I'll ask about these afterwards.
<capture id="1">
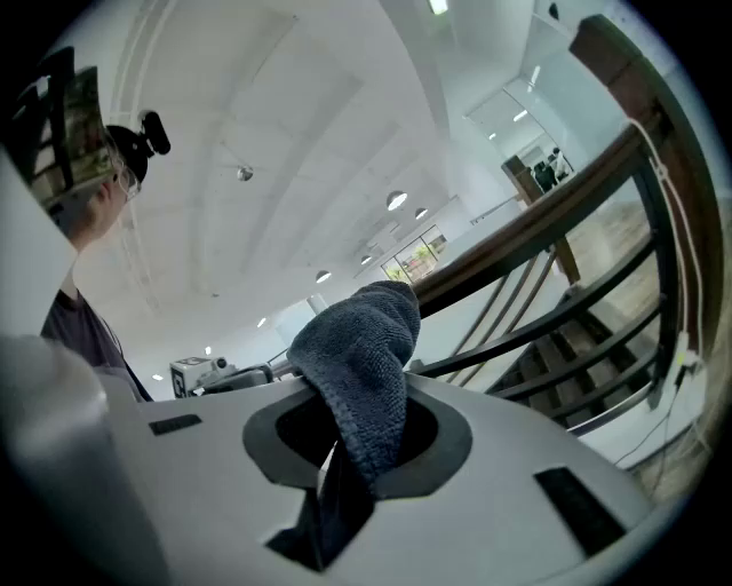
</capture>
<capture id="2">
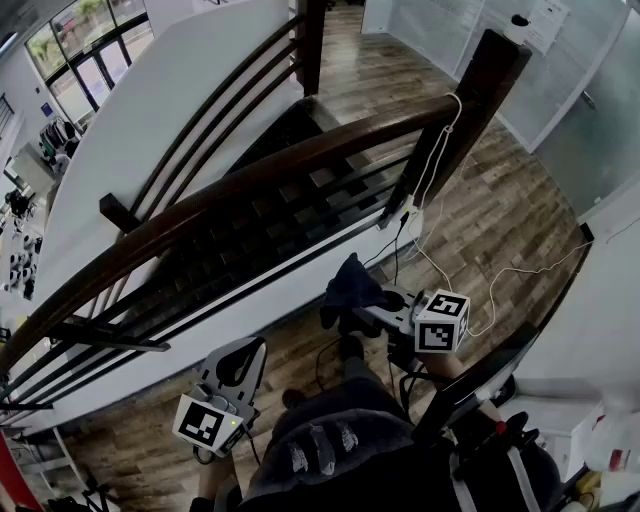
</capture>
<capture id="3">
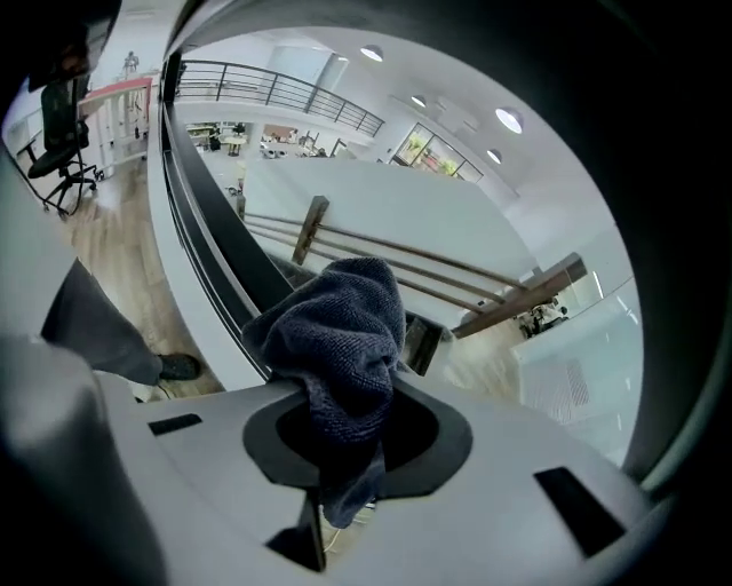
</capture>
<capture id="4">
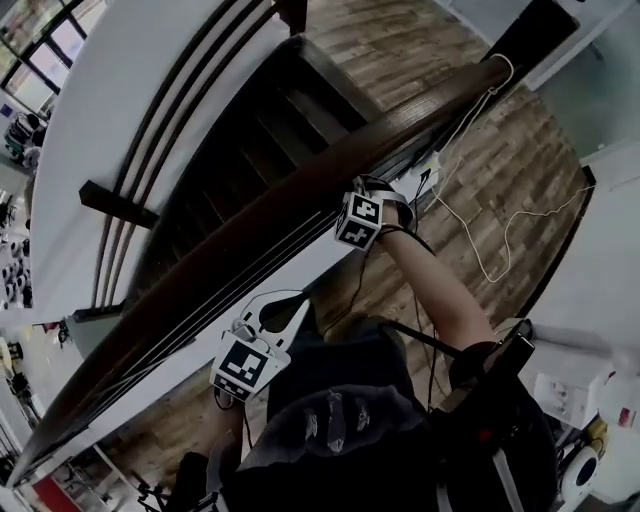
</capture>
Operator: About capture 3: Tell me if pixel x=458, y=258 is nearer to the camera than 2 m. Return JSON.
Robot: {"value": true}
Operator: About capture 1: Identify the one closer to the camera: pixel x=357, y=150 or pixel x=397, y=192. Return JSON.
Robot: {"value": "pixel x=357, y=150"}
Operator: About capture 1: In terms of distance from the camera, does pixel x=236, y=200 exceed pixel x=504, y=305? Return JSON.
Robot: {"value": true}
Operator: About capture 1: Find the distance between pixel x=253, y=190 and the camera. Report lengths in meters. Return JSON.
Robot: {"value_m": 2.24}
